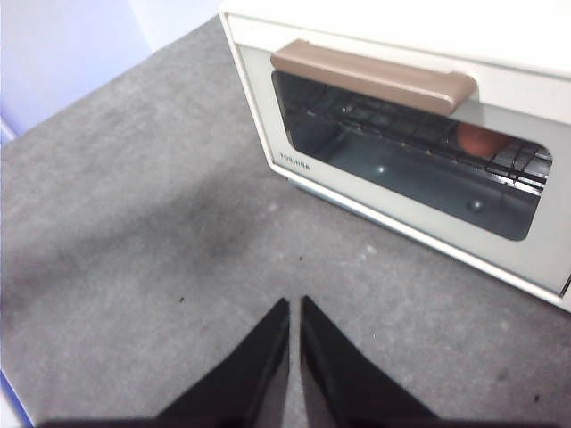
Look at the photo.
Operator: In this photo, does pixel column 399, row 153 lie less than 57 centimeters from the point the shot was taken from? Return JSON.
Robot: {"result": true}
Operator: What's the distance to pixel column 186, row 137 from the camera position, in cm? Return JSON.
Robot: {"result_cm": 56.8}
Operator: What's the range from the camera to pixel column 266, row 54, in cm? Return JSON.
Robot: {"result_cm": 32.7}
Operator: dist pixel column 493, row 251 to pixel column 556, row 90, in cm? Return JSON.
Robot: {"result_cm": 14.2}
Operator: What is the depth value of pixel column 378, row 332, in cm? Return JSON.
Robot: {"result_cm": 32.9}
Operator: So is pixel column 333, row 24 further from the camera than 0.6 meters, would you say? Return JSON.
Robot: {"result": false}
